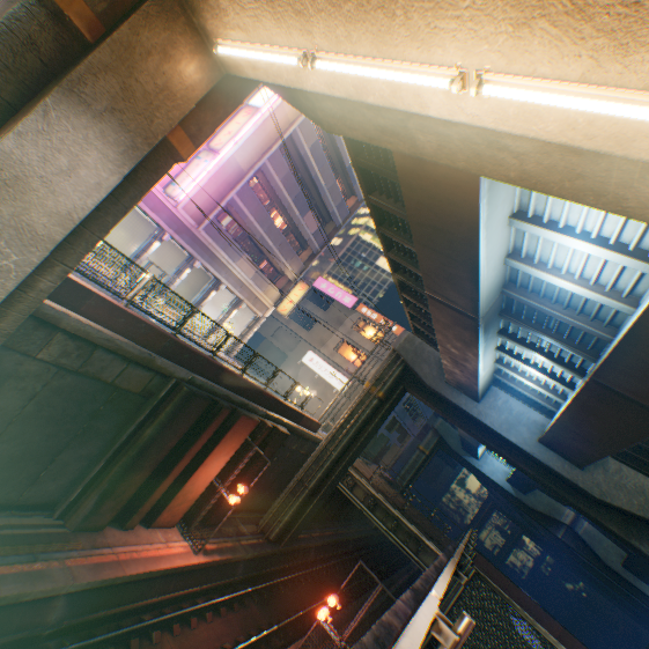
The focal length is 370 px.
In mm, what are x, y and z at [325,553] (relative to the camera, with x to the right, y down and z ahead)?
(73, 18262, 29682)

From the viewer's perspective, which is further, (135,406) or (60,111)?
(135,406)

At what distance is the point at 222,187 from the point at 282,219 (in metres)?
8.91

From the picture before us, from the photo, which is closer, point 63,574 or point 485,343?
point 63,574

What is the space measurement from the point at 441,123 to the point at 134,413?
12861 mm

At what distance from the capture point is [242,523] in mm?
21711

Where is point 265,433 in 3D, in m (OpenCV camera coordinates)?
(-2.94, 5.38, 18.37)

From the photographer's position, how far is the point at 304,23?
15.5 ft

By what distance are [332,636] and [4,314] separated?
14.3 metres

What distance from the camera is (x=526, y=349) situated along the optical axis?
14496 mm

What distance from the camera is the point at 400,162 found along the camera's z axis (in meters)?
8.18

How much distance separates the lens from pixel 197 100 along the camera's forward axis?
691cm

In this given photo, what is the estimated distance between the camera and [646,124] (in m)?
3.15

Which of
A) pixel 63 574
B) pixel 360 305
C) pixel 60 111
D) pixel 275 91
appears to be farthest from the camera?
pixel 360 305

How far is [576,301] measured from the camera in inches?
422

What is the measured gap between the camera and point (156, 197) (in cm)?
2047

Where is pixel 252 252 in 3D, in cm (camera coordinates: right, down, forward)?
(-572, -571, 2935)

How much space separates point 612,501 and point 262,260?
85.7 ft

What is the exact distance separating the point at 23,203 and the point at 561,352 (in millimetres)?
15873

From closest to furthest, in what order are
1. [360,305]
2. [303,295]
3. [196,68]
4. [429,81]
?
[429,81] < [196,68] < [303,295] < [360,305]

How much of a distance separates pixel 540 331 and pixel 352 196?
2475cm

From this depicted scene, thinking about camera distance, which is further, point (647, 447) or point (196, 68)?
point (647, 447)

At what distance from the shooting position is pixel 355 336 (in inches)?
1540
